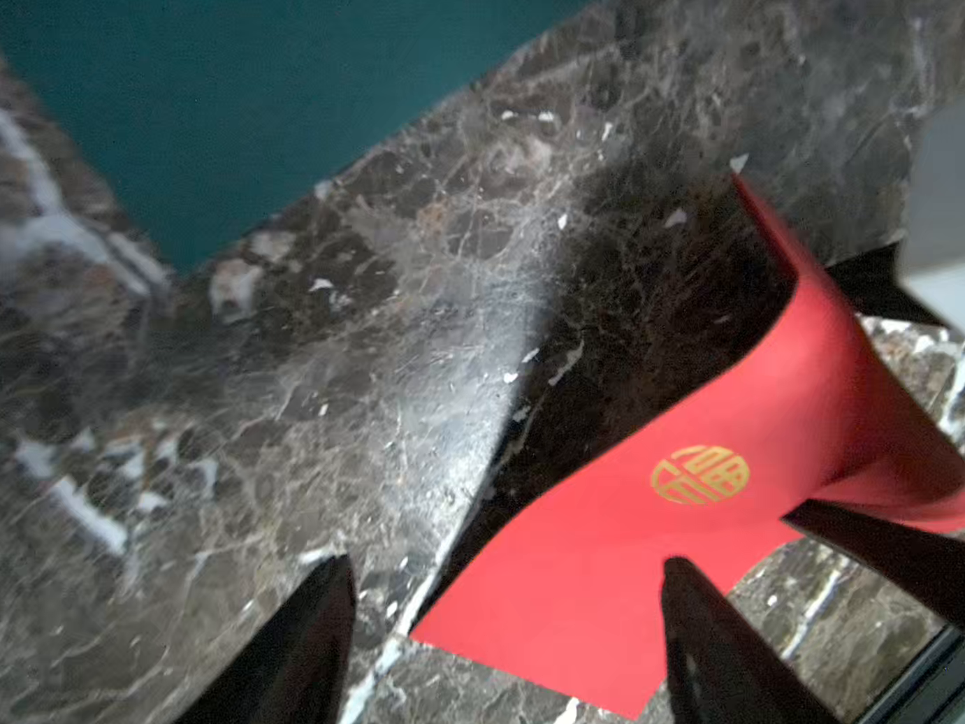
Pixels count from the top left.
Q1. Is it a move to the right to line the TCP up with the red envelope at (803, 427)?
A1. yes

